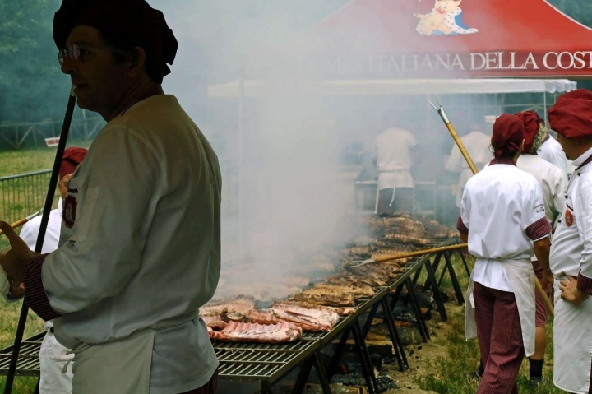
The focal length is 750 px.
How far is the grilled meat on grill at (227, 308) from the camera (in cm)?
464.8
